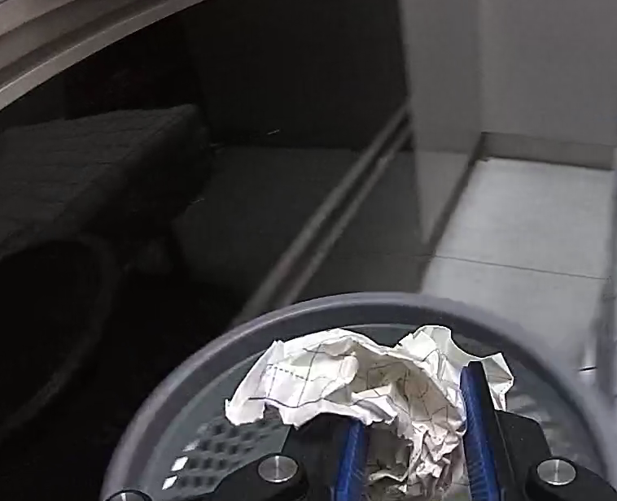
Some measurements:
Q1. The grey perforated bin seen at <221, 357> and pixel <134, 306>: distance? Answer in centimetres.
A1. 7.9

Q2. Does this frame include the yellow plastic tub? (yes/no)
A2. No.

